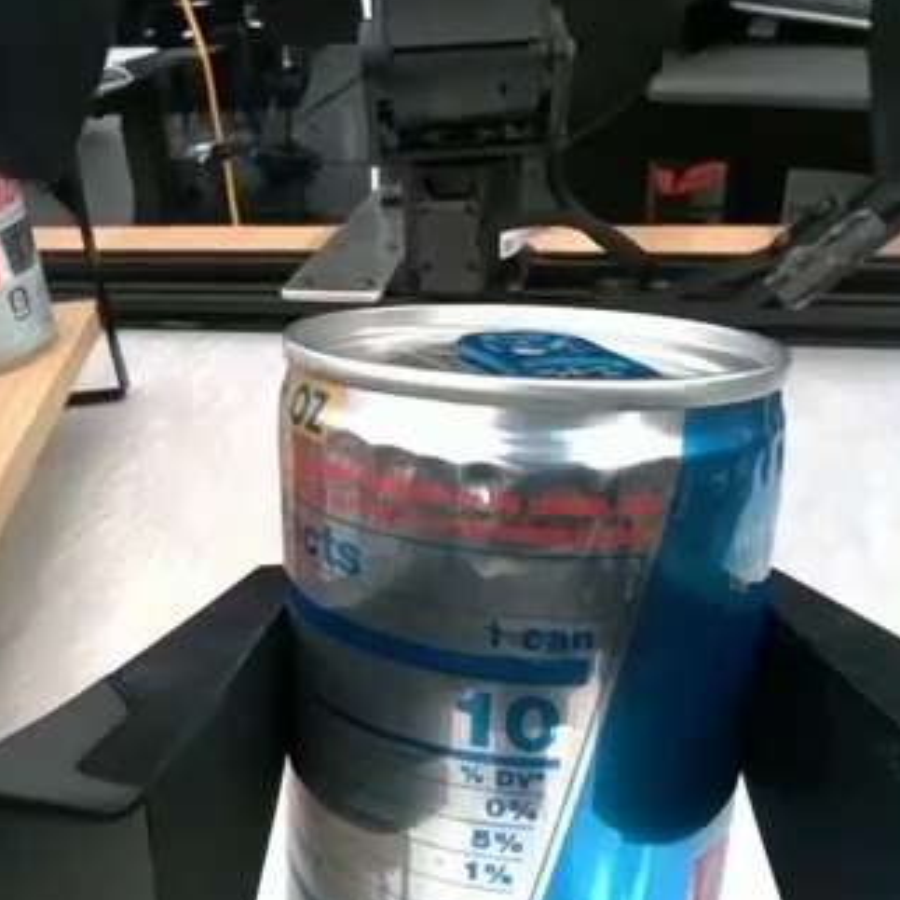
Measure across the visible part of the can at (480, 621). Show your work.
Physical size ≈ 4.4 cm
Edges: (293, 618), (762, 628)
Apparent size = √((762 - 293)² + (628 - 618)²) = 469 px
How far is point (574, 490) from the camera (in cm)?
7.3
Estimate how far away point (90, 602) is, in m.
0.275
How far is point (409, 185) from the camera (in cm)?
40.3
